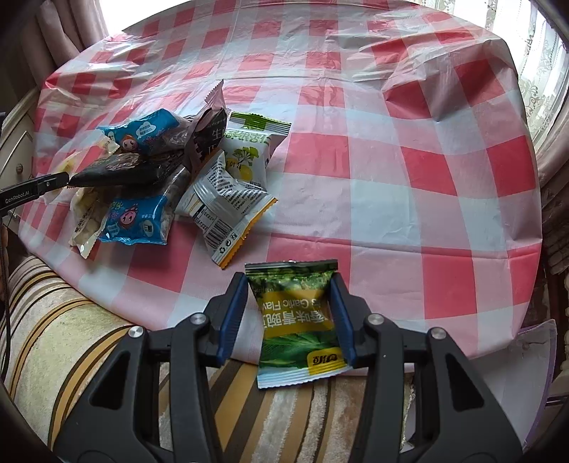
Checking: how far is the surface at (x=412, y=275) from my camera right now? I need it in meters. 0.132 m
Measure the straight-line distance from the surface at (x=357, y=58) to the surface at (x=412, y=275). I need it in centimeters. 32.5 cm
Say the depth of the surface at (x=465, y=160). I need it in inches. 6.7 in
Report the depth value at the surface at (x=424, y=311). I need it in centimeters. 11.8 cm
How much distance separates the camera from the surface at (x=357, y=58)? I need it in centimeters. 26.4 cm
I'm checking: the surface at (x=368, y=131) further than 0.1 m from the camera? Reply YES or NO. YES
